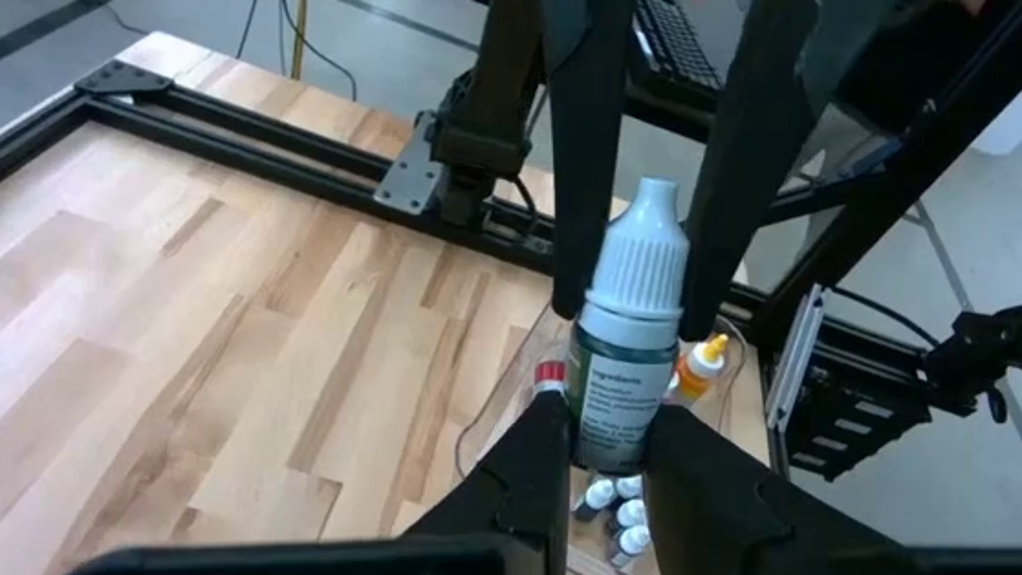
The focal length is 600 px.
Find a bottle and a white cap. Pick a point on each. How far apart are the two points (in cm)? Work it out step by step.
Bottle: pixel (623, 341), depth ≈ 8.9 cm
White cap: pixel (636, 286), depth ≈ 8.8 cm
Gap across the image ≈ 0.8 cm
Depth gap = 8.9 - 8.8 = 0.1 cm
Distance = √(gap across the image² + depth gap²) = √(0.8² + 0.1²) = 0.8 cm
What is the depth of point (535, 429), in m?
0.088
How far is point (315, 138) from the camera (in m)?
0.633
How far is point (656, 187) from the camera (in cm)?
8.9
